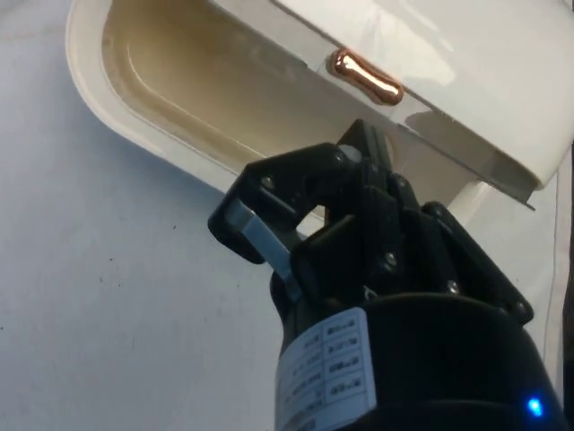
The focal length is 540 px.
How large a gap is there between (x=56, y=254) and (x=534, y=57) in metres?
0.465

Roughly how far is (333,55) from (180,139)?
0.526ft

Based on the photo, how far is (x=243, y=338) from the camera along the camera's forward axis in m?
0.616

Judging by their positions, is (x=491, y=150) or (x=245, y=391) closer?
(x=491, y=150)

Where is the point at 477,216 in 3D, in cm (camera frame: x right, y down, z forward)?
(20.9, -0.9, 60.8)

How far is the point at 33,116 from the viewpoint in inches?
20.43

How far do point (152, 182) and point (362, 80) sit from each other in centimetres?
31.4

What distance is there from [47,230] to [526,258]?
0.521 meters

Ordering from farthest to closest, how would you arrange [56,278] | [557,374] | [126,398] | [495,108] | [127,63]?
[557,374] → [126,398] → [56,278] → [127,63] → [495,108]

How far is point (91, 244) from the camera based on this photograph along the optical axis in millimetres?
561

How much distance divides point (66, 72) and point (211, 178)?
0.201 metres

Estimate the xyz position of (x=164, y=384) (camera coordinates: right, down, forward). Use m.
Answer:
(-0.140, 0.180, 0.618)

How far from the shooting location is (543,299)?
64.1cm

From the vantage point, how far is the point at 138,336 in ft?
1.959

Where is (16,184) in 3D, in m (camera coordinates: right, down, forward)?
(-0.264, -0.040, 0.534)

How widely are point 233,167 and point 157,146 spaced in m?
0.060

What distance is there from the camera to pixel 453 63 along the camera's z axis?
0.305 meters

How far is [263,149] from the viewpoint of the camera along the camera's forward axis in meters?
0.556

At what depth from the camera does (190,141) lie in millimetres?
439

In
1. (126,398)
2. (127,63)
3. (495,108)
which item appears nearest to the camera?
(495,108)

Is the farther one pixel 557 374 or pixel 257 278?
pixel 557 374

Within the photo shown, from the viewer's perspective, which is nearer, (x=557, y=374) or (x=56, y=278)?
(x=56, y=278)

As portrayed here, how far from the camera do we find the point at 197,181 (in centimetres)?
55.7
